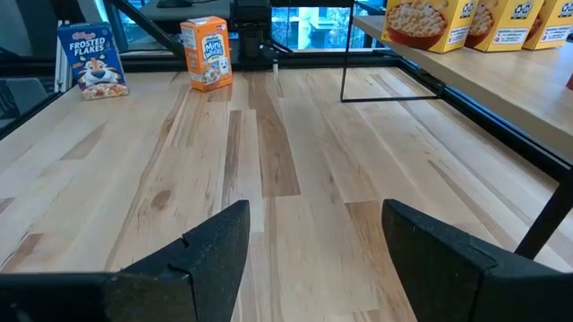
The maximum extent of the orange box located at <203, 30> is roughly 12.8 cm.
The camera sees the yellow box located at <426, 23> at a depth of 28.2 cm.
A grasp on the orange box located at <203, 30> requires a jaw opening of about 8.2 cm.
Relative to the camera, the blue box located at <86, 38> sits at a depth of 48.0 cm.
